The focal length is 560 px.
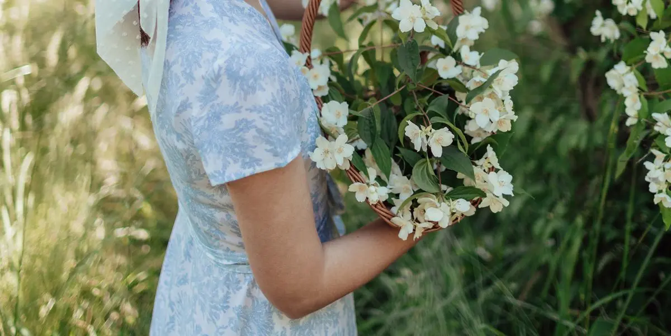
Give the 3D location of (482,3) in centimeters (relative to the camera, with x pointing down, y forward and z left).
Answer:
(-62, 214, -56)

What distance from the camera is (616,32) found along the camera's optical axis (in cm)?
119

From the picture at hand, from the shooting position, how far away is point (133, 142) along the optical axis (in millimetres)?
2230

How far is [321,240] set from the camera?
95 centimetres

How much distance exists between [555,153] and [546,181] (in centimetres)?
12

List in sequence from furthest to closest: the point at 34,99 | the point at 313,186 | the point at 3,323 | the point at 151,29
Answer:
the point at 34,99 > the point at 3,323 > the point at 313,186 > the point at 151,29

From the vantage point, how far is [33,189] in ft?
5.98

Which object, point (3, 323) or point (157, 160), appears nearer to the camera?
point (3, 323)

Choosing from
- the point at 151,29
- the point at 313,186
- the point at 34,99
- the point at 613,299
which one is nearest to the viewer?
the point at 151,29

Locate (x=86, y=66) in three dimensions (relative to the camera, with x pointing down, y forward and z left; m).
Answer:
(-0.40, 2.22, 0.98)

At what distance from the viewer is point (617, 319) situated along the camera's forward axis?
1352 mm

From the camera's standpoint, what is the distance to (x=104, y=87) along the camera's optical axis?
2438 millimetres

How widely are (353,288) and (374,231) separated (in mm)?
94

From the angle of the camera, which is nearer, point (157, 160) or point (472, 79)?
point (472, 79)

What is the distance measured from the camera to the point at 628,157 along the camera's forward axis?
104 centimetres

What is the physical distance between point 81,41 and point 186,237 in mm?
1632

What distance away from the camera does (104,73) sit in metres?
2.31

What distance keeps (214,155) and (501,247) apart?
141cm

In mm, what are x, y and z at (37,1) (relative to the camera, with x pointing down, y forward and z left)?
(-728, 2469, 1306)

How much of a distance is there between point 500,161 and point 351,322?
1171 millimetres

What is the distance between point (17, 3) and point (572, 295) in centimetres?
236

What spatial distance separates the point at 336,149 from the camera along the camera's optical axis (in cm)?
77

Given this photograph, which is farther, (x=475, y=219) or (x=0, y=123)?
(x=475, y=219)
